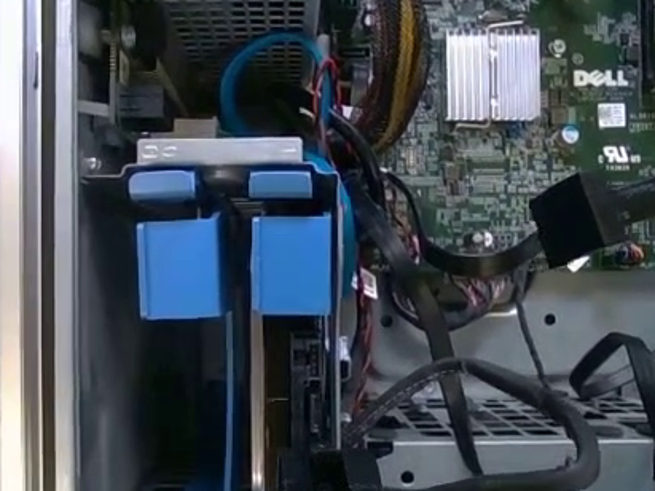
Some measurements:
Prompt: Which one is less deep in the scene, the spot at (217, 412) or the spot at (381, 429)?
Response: the spot at (381, 429)

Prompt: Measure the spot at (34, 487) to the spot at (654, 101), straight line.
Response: approximately 36.6 centimeters

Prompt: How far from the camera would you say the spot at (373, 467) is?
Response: approximately 14.5 centimeters

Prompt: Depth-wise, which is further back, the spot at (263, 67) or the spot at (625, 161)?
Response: the spot at (625, 161)

